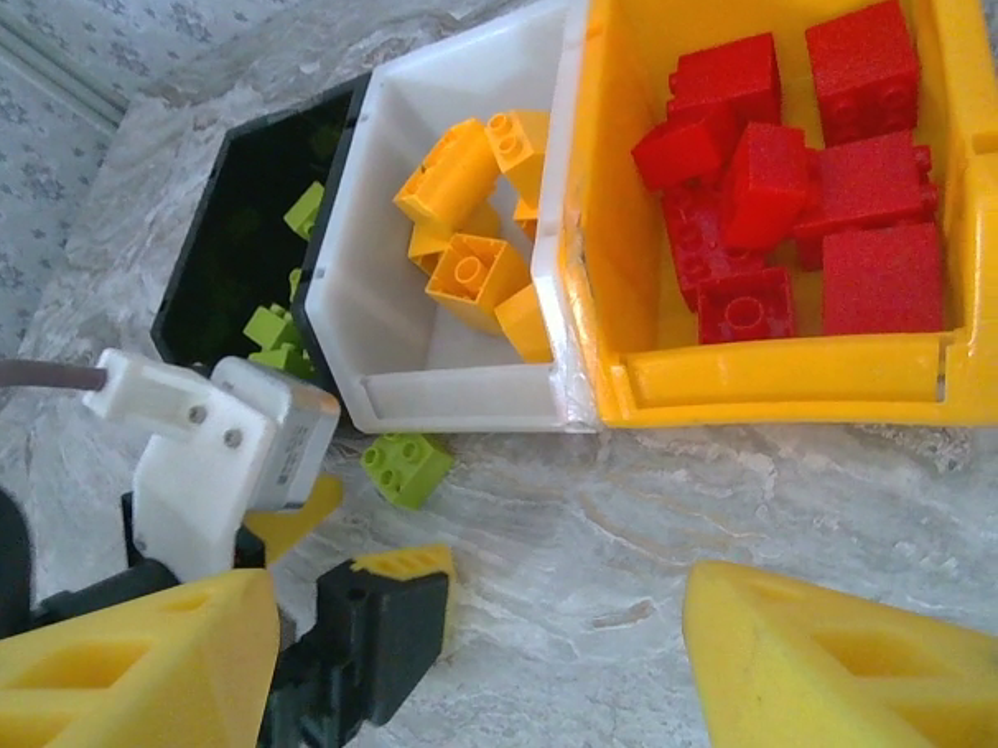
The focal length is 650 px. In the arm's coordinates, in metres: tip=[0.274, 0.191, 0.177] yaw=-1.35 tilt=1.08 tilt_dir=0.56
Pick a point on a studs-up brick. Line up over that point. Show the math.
Studs-up brick: pixel (863, 56)
Where the gripper would land: (744, 669)
Offset right in the picture: about 0.097 m
Offset up in the picture: about 0.194 m
Picture right, in the arm's axes = (cos(yaw), sin(yaw)) = (cos(-1.35), sin(-1.35)) = (0.219, -0.976)
Picture up, in the arm's axes = (-sin(yaw), cos(yaw)) = (0.976, 0.219)
Move = offset right * picture right + offset up * picture up = 0.097 * (0.219, -0.976) + 0.194 * (0.976, 0.219) = (0.211, -0.052) m
Goal = tip + move = (0.274, 0.191) + (0.211, -0.052) = (0.485, 0.139) m
Distance to move = sqrt(0.211^2 + (-0.052)^2) = 0.217 m
Lined up before moving (within 0.02 m)? 0.217 >= 0.02, so no
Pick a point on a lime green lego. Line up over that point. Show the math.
Lime green lego: pixel (407, 467)
Where the gripper would land: (744, 669)
Offset right in the picture: about -0.123 m
Offset up in the picture: about 0.090 m
Picture right, in the arm's axes = (cos(yaw), sin(yaw)) = (cos(-1.35), sin(-1.35)) = (0.219, -0.976)
Picture up, in the arm's axes = (-sin(yaw), cos(yaw)) = (0.976, 0.219)
Move = offset right * picture right + offset up * picture up = -0.123 * (0.219, -0.976) + 0.090 * (0.976, 0.219) = (0.061, 0.140) m
Goal = tip + move = (0.274, 0.191) + (0.061, 0.140) = (0.335, 0.331) m
Distance to move = sqrt(0.061^2 + 0.140^2) = 0.153 m
Lined up before moving (within 0.02 m)? 0.153 >= 0.02, so no
